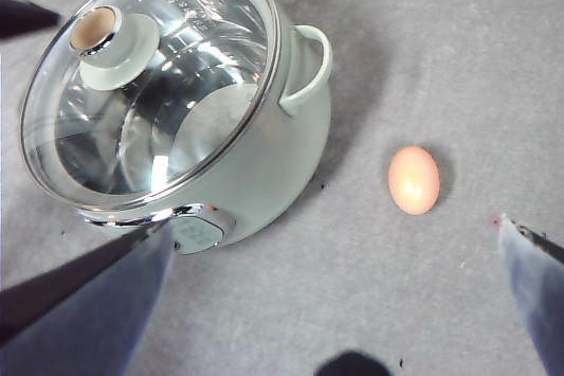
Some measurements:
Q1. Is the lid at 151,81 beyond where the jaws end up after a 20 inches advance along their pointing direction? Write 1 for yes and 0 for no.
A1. 0

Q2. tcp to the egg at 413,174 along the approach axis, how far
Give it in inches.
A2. Roughly 9.3 inches.

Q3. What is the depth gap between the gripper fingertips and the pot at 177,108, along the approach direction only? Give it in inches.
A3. I'd say 14.2 inches.

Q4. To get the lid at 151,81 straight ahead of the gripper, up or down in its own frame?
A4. Move the gripper down.

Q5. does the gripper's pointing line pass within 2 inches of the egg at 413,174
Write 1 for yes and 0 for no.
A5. 0

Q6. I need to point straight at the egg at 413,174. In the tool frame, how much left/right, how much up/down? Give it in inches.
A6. Shift 2.2 inches right and 3.8 inches down.

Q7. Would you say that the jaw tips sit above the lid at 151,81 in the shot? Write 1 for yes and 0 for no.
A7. 0.

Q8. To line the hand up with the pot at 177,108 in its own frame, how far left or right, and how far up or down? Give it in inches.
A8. Shift 6.9 inches left and 3.1 inches down.

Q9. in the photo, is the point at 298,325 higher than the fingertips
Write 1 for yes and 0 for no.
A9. 0.

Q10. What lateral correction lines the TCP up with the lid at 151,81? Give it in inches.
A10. Looks like 7.7 inches left.

